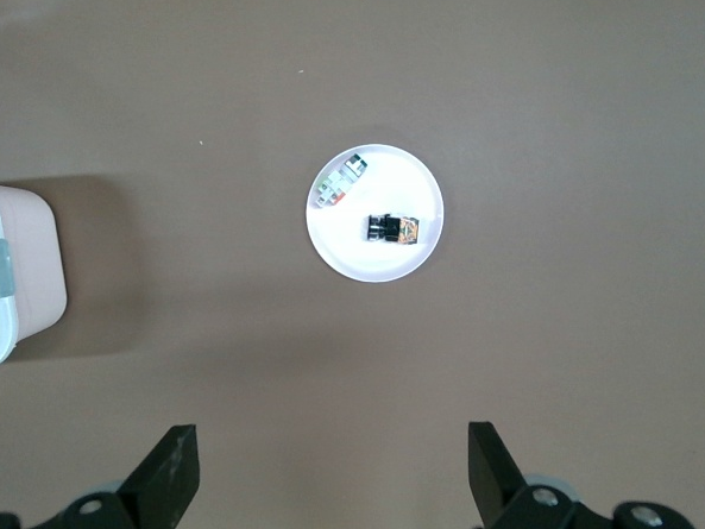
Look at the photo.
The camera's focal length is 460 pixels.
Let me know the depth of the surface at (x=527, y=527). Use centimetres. 9.3 cm
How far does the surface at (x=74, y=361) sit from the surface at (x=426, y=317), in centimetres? 51.7 cm
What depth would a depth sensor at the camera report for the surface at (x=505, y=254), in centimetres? 63.1 cm
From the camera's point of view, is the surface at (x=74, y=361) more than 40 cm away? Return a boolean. True
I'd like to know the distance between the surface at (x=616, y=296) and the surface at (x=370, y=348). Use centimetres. 35.2 cm
